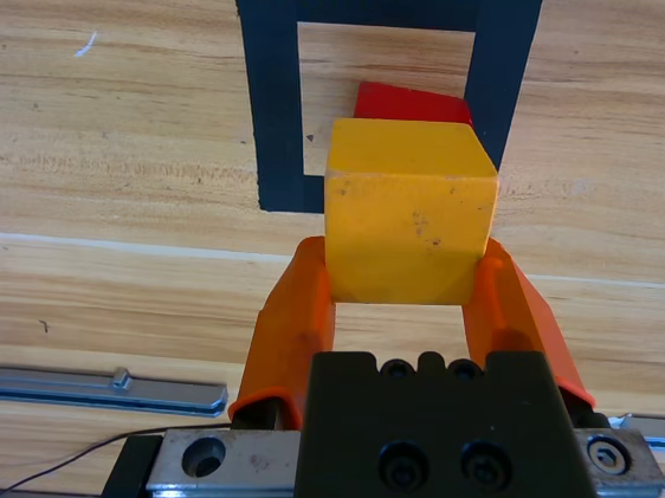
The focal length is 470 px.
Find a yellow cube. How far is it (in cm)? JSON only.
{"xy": [411, 185], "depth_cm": 11.5}
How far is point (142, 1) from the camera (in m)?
0.159
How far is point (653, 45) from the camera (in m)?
0.160
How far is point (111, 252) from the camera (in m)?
0.232
